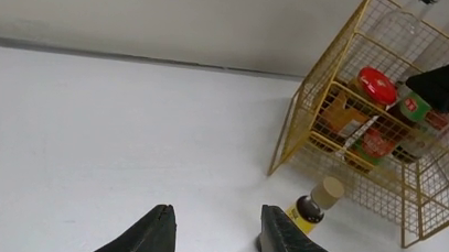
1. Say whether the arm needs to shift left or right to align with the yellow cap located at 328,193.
right
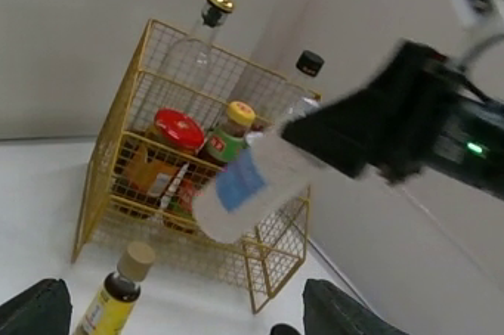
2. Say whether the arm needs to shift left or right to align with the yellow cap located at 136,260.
left
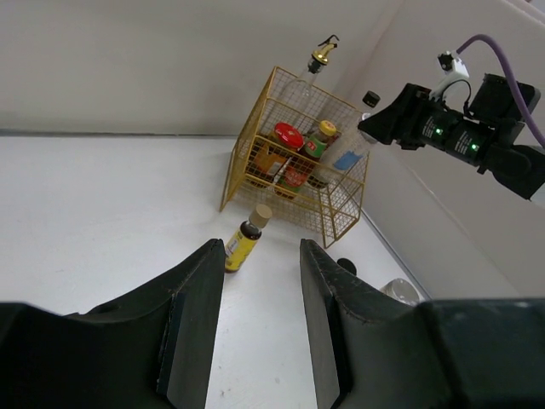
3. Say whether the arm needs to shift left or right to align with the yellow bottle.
left
